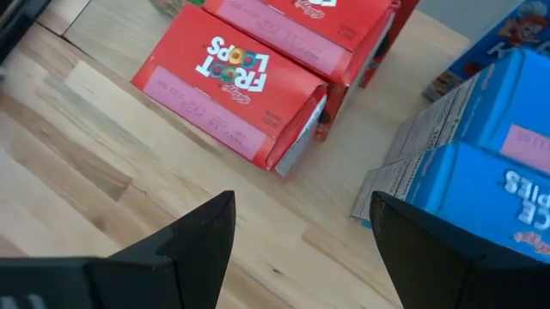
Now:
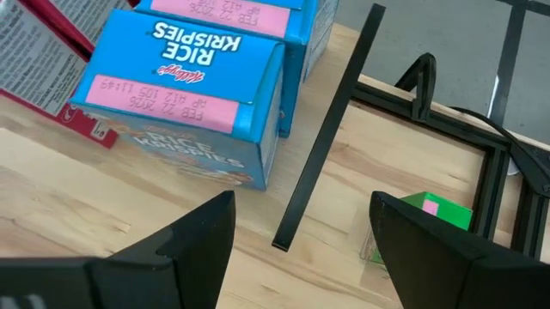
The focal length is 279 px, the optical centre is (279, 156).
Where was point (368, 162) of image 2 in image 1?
hidden
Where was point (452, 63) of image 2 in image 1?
out of view
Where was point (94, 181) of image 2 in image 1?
[215, 170]
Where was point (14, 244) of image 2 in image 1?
[145, 213]
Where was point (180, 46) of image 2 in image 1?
[534, 212]
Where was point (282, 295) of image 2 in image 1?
out of view
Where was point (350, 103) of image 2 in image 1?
hidden
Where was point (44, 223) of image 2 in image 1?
[170, 201]
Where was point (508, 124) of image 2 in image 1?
out of view
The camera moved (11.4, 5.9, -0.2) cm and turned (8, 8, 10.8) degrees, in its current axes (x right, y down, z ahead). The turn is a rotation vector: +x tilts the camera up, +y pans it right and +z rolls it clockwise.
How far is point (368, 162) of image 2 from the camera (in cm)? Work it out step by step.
Same point in image 1: hidden, so can't triangulate
Depth by eye: about 37.2 cm
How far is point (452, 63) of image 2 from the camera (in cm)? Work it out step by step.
Same point in image 1: out of view, so can't triangulate
Depth by eye: about 126.9 cm
